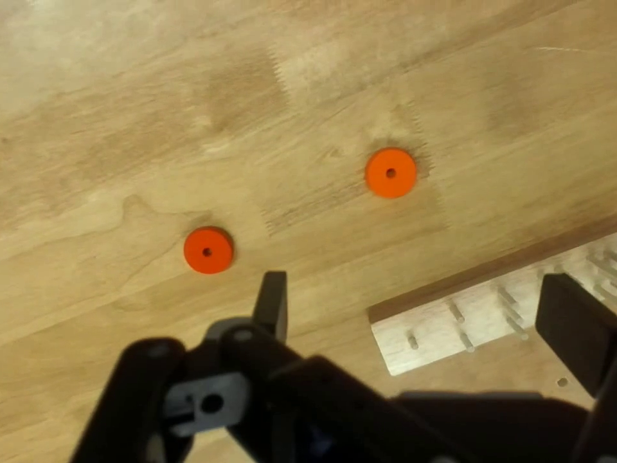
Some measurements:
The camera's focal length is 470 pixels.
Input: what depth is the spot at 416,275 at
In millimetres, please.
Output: 375 millimetres.
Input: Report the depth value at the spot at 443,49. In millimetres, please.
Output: 325 millimetres.
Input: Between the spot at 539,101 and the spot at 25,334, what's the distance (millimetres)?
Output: 432 millimetres.
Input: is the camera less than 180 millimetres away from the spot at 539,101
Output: Nope.
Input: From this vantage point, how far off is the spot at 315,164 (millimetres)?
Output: 346 millimetres.
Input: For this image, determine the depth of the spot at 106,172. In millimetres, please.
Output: 345 millimetres.
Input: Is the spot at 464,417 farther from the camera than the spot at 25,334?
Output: Nope.
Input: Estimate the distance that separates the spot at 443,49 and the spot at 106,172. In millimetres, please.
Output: 254 millimetres.
